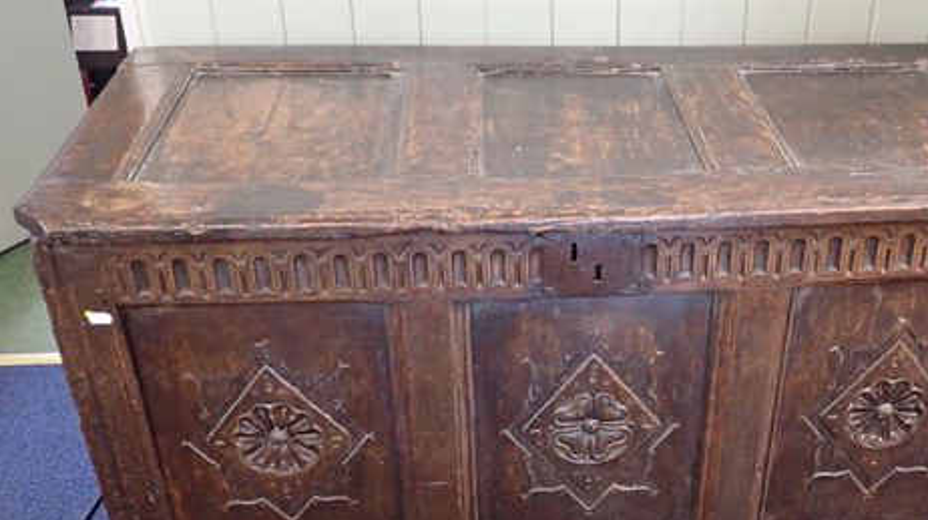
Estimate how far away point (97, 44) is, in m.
3.109
